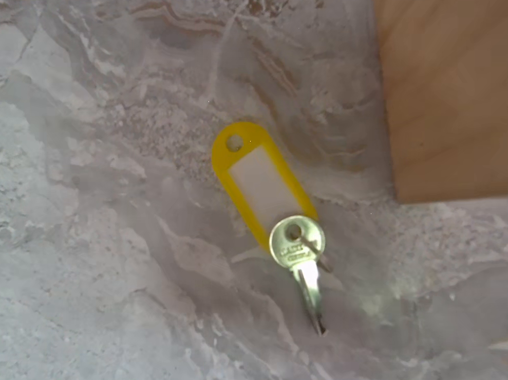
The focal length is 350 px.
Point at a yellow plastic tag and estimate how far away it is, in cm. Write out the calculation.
Location: (264, 189)
Opposite edges: (225, 127), (282, 218)
Size in pixels = sqrt((282 - 225)**2 + (218 - 127)**2) = 107 px
True size ~ 3.6 cm
Depth = focal length * true size / size in pixels = 350 * 3.6 / 107 = 11.8 cm
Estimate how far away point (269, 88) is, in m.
0.122
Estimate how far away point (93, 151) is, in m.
0.132
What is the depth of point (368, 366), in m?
0.117
